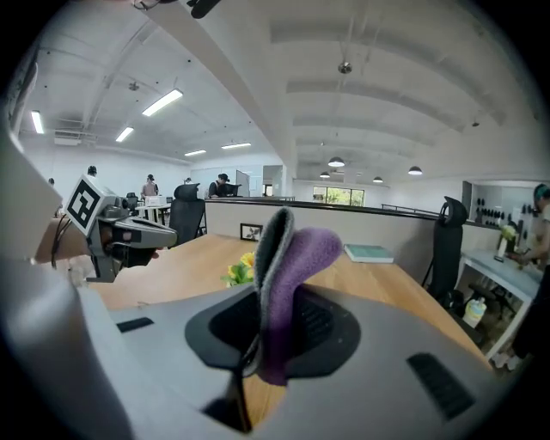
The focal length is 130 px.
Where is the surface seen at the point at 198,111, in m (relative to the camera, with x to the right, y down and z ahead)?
(-2.167, -3.031, 2.722)

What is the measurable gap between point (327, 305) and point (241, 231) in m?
0.82

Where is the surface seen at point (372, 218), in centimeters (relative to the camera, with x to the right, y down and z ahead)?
(58.9, 0.3, 67.1)

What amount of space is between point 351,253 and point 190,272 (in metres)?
0.75

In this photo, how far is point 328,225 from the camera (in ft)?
2.42

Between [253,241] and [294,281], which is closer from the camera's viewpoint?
[294,281]

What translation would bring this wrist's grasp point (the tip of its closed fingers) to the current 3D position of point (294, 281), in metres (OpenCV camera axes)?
(0.021, -0.009, -0.022)

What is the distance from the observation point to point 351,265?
21.55 inches

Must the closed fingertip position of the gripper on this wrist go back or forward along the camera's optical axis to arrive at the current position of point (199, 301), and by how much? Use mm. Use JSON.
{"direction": "back", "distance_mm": 43}

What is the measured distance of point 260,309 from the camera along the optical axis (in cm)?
8.5

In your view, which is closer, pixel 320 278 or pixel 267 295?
pixel 267 295

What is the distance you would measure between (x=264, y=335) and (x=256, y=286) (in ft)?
0.15

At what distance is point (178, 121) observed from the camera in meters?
2.95

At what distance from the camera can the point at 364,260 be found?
0.56m

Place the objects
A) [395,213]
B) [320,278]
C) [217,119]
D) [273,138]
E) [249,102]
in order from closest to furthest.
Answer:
[320,278]
[395,213]
[249,102]
[273,138]
[217,119]

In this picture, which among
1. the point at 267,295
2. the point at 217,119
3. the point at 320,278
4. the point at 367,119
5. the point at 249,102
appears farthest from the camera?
the point at 217,119

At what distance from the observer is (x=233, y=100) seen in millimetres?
2557

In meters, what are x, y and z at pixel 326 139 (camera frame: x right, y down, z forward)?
(1.950, -2.930, 4.205)

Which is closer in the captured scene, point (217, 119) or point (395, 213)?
point (395, 213)

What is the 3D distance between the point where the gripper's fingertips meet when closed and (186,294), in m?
0.39

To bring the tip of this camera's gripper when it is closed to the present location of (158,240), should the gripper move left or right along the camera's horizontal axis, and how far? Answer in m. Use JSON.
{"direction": "left", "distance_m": 0.174}

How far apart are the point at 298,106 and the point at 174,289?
4160 millimetres

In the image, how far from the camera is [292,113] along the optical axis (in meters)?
3.12

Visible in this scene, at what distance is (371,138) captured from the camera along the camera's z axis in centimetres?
353.2

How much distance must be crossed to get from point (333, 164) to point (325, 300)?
4.29m

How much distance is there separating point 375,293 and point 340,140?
17.467 feet

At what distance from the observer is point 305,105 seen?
273.0cm
